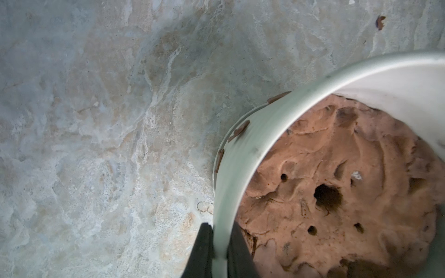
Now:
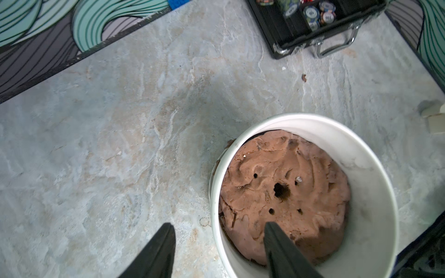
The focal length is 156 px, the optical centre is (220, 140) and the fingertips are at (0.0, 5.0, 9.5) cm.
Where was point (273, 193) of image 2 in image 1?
[314, 202]
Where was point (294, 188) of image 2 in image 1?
[350, 192]
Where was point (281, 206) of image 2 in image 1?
[327, 222]
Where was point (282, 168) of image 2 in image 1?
[329, 162]
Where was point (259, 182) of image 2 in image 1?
[291, 190]
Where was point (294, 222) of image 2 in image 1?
[349, 244]
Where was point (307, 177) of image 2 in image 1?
[372, 171]
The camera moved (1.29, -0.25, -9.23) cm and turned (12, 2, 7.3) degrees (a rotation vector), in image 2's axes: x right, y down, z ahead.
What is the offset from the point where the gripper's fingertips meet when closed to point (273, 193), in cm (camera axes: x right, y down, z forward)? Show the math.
In image 1: (314, 202)
Lens distortion: small
With the camera's turn undone = (314, 202) rotated by (-12, -2, -7.3) degrees = (326, 228)
Parallax in x = 326 - 273 = 53 px
Pixels from centre = 326 - 220 = 106 px
Depth = (focal length · move right - pixels from centre · move ahead) / parallax = (156 · 1.29 - 106 · (-9.23)) / 53 = (201.24 - (-978.38)) / 53 = 1179.62 / 53 = 22.3 cm
Right of the camera ≈ 7.6 cm
Down from the camera ≈ 7.2 cm
Offset = (right, down, depth) - fingertips = (7.6, 7.2, 22.3) - (0.0, 5.0, 9.5) = (7.6, 2.2, 12.8) cm
Would the fingertips close on that exact spot? no
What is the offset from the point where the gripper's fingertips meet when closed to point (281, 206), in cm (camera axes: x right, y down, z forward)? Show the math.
In image 1: (327, 222)
Lens distortion: small
With the camera's turn undone = (327, 222) rotated by (-12, -2, -7.3) degrees = (346, 250)
Parallax in x = 346 - 281 = 65 px
Pixels from centre = 346 - 220 = 126 px
Depth = (focal length · move right - pixels from centre · move ahead) / parallax = (156 · 1.29 - 126 · (-9.23)) / 65 = (201.24 - (-1162.98)) / 65 = 1364.22 / 65 = 21.0 cm
Right of the camera ≈ 8.2 cm
Down from the camera ≈ 8.3 cm
Offset = (right, down, depth) - fingertips = (8.2, 8.3, 21.0) - (0.0, 5.0, 9.5) = (8.2, 3.3, 11.5) cm
Would the fingertips close on that exact spot? no
